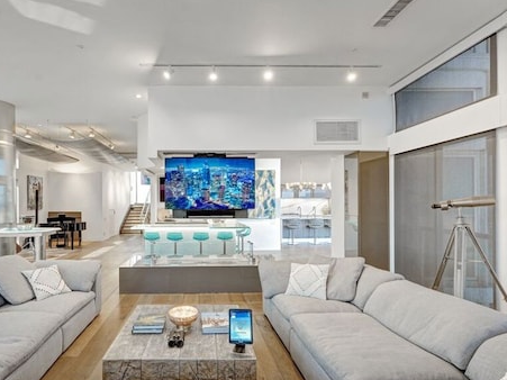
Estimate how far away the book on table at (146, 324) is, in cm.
298.6
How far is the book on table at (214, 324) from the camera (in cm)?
305.3
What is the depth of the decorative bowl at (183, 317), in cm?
293.9
